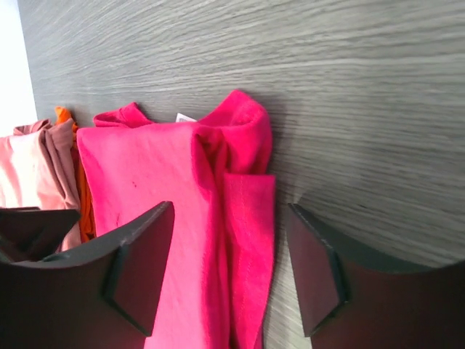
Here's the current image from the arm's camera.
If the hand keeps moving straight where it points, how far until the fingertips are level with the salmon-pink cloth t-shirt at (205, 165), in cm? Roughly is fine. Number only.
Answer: 2
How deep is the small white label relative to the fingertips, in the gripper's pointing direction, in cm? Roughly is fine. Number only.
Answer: 9
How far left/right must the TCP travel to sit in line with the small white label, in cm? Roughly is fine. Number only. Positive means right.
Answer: -4
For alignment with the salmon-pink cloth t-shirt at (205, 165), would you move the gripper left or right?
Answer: left
